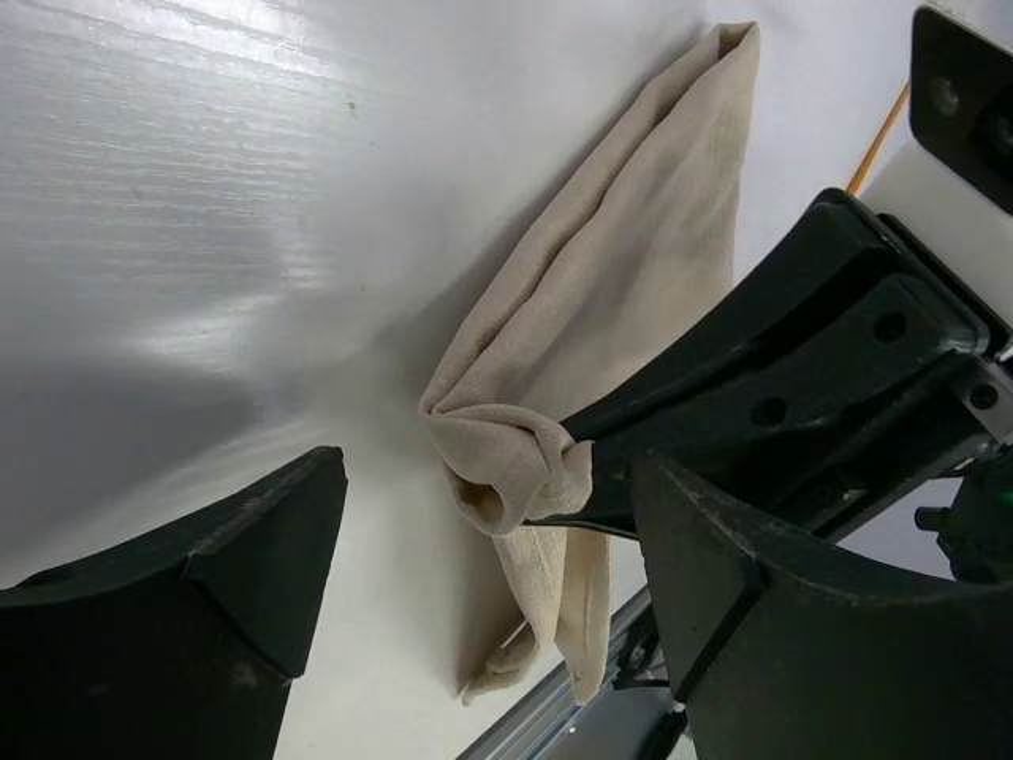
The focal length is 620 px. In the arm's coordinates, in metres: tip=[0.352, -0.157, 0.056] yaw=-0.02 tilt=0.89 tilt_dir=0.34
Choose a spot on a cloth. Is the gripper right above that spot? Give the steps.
Cloth: pixel (621, 265)
Where the gripper would land: (438, 427)
Offset right in the picture ≈ 0.119 m
Offset up in the picture ≈ -0.003 m
Picture right, in the arm's axes = (cos(yaw), sin(yaw)) = (cos(-0.02), sin(-0.02)) = (1.000, -0.020)
Picture up, in the arm's axes = (-sin(yaw), cos(yaw)) = (0.020, 1.000)
Move = offset right * picture right + offset up * picture up = 0.119 * (1.000, -0.020) + (-0.003) * (0.020, 1.000) = (0.119, -0.005) m
Target = tip + move = (0.352, -0.157) + (0.119, -0.005) = (0.471, -0.162) m
Distance to move = sqrt(0.119^2 + (-0.005)^2) = 0.119 m
Lined up (within 0.02 m)? 0.119 >= 0.02, so no
